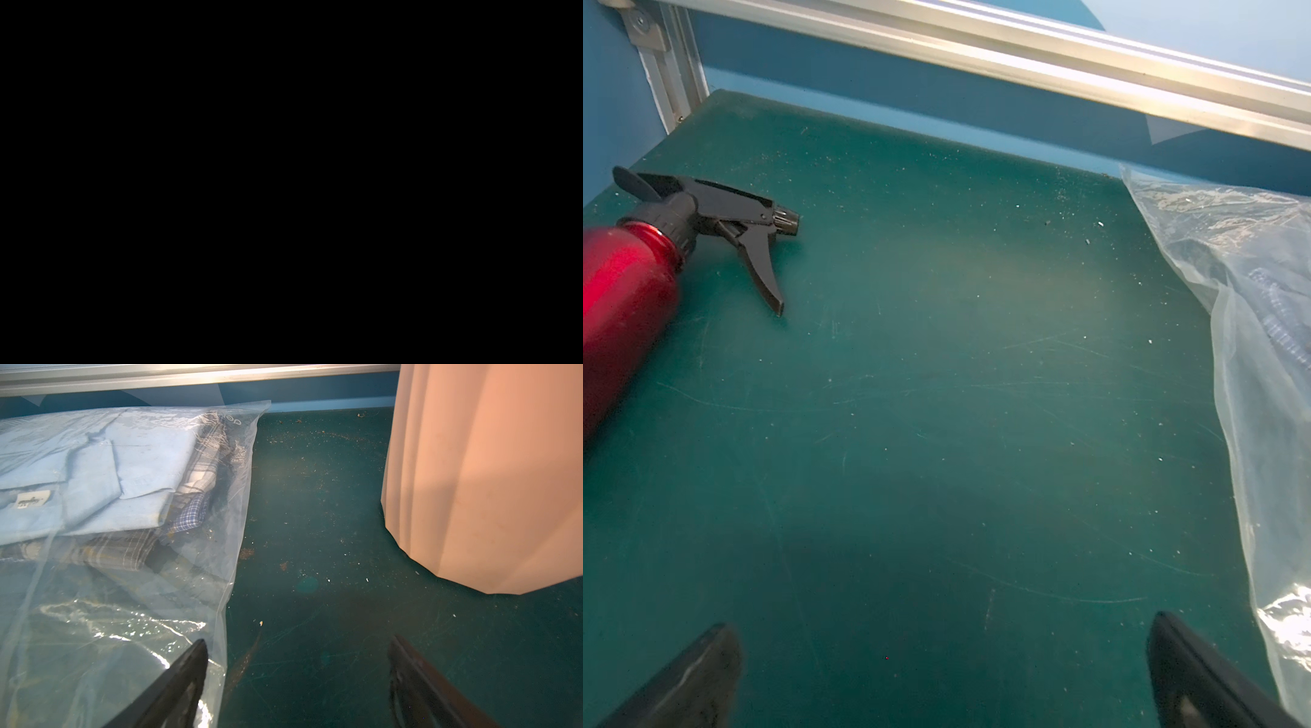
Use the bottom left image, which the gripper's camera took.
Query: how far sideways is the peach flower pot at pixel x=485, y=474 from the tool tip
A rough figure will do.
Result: Looks like 102mm to the right.
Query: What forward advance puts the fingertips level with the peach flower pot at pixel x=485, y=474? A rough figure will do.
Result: The peach flower pot at pixel x=485, y=474: 54mm.
